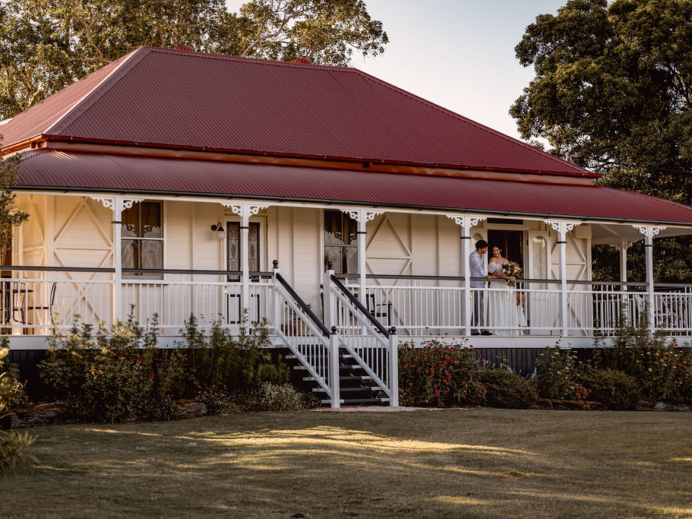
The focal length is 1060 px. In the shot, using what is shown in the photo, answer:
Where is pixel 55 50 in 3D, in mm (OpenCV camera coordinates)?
(-9284, -6683, 33965)

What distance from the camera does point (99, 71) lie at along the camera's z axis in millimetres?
24670

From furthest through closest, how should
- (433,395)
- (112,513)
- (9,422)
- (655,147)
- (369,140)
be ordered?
(655,147)
(369,140)
(433,395)
(9,422)
(112,513)

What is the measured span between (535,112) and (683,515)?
27.4 metres

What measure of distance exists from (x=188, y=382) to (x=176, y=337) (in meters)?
0.92

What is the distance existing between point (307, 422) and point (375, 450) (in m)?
2.36

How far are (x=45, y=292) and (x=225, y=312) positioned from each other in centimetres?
310

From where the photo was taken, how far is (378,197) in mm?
19313

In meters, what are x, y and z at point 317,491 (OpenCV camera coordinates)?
(-0.26, 2.10, 9.63)

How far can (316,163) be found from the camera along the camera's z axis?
21.7 metres

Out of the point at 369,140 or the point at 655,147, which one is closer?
the point at 369,140

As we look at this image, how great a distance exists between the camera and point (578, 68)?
3325 cm

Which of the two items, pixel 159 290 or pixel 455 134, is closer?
pixel 159 290

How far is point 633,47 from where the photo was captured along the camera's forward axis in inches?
1302

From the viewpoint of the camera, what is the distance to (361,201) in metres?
18.9

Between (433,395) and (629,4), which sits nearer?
(433,395)

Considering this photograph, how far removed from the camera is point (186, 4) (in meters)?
35.8

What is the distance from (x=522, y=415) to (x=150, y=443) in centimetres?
578

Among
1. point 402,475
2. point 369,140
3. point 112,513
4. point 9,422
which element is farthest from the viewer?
point 369,140

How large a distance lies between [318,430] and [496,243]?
1055 cm

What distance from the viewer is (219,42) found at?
36.7 m

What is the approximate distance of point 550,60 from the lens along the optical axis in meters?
35.0

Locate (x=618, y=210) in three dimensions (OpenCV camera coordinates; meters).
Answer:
(5.48, -0.98, 21.33)
